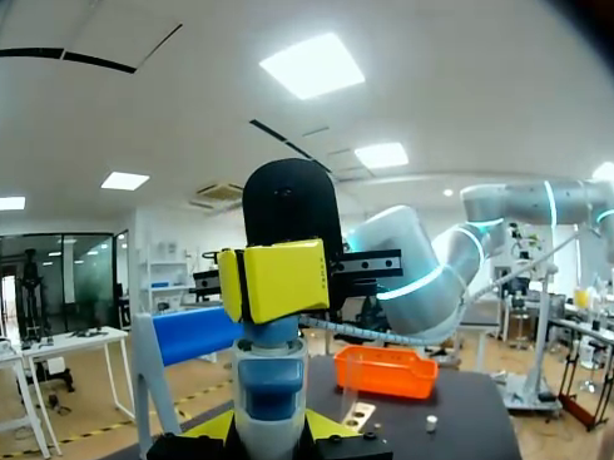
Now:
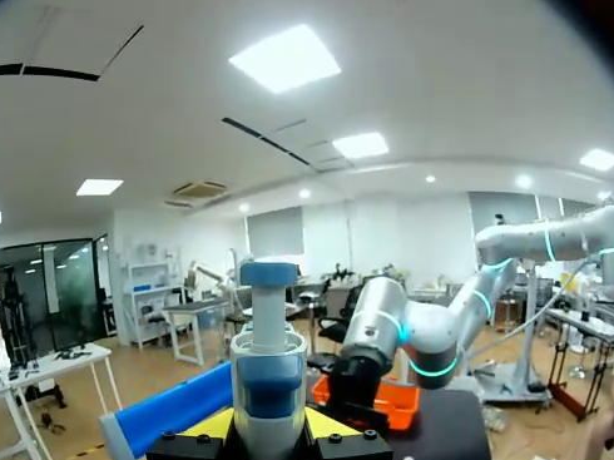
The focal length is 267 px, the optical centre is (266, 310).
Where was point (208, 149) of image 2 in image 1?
[234, 151]
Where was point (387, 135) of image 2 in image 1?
[407, 146]
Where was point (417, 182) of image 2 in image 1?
[435, 195]
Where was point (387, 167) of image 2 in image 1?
[407, 179]
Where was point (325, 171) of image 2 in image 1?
[346, 180]
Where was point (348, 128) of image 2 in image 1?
[370, 137]
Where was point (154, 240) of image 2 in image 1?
[175, 238]
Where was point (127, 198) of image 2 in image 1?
[150, 195]
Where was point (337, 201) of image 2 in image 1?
[357, 212]
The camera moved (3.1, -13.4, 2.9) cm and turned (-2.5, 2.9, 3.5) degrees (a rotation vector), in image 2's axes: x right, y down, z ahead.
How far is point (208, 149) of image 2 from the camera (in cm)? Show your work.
Same point in image 1: (234, 151)
Lens distortion: too large to triangulate
Depth: about 261.8 cm
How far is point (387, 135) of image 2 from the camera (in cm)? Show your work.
Same point in image 1: (407, 146)
Lens distortion: too large to triangulate
Depth: about 235.0 cm
